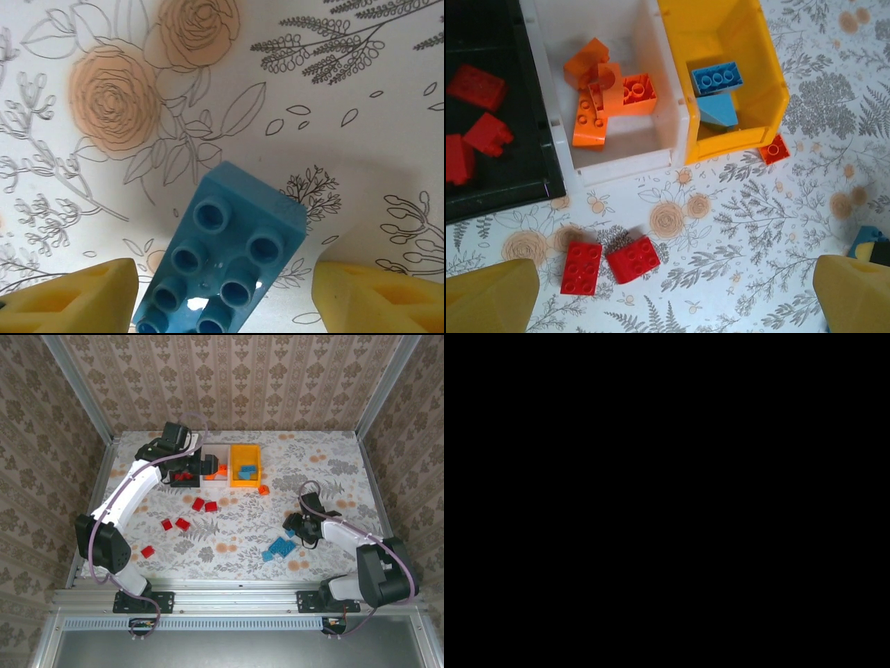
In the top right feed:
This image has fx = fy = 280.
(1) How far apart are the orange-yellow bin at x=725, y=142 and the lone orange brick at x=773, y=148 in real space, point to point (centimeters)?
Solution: 8.6
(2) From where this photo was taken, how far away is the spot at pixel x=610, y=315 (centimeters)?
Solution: 28.6
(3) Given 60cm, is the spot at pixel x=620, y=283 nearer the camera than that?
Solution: Yes
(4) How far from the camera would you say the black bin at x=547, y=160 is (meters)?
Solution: 0.228
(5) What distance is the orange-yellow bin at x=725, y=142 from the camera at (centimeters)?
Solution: 30.7
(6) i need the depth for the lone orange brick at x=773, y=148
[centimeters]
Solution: 35.5
